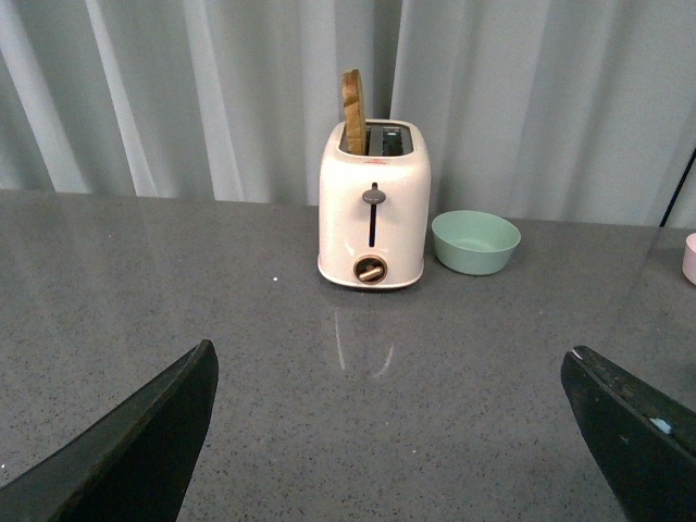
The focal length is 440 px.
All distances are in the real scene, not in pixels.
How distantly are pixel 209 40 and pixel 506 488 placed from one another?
654 mm

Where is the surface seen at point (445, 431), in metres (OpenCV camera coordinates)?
(0.084, 0.141, 0.372)

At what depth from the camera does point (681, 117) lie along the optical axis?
63.0cm

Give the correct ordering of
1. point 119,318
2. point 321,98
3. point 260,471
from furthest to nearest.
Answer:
point 321,98
point 119,318
point 260,471

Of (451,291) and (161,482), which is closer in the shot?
(161,482)

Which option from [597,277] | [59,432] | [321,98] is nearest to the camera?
[59,432]

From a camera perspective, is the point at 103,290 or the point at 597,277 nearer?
the point at 103,290

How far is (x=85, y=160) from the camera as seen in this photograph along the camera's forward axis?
2.534 ft

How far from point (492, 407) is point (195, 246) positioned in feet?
1.54

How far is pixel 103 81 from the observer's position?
27.21 inches

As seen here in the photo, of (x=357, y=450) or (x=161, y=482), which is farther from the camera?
(x=357, y=450)

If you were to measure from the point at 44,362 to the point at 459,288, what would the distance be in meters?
0.47

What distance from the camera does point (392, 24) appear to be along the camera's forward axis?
613 mm

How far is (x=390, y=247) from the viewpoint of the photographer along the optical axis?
49.5 centimetres

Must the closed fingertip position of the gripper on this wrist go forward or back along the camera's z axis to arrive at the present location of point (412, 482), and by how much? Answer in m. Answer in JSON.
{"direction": "forward", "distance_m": 0.230}

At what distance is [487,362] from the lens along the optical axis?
444mm

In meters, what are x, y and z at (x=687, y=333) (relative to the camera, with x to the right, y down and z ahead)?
(0.386, 0.075, 0.487)

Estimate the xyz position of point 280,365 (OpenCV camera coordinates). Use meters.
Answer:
(-0.068, 0.100, 0.438)

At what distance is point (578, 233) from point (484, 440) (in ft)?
1.58

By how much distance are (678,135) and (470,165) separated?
30.3 centimetres

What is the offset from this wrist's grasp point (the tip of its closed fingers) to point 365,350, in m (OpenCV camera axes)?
(0.011, 0.067, 0.357)

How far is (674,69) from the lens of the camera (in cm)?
60.0

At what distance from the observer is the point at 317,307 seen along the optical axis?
523mm

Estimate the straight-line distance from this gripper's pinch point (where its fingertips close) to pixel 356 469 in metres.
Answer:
0.28

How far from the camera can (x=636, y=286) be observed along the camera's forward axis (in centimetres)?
57.0

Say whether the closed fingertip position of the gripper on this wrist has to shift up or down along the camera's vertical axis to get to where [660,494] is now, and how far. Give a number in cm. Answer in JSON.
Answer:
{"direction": "down", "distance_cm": 1.7}

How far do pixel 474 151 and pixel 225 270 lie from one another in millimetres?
426
